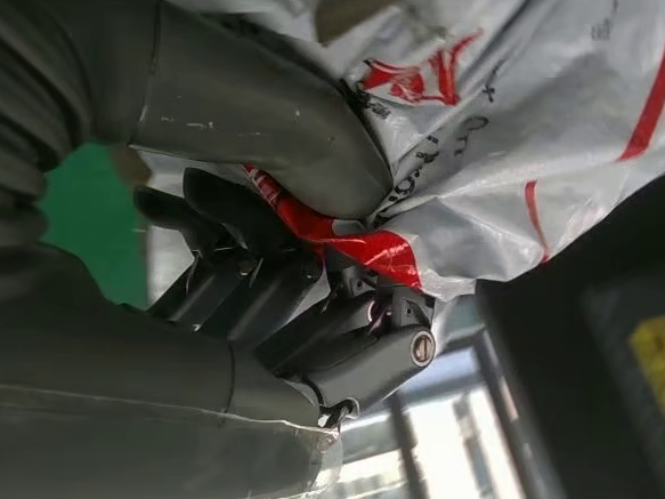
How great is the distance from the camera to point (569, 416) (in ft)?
0.695

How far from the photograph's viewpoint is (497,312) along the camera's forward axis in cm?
24.1

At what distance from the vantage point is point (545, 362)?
0.223 meters

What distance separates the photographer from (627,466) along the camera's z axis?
196mm

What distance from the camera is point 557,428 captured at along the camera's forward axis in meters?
0.212

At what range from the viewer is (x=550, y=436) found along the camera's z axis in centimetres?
21.2

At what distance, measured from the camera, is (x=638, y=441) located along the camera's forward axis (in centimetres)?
19.8

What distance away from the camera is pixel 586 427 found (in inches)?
8.16
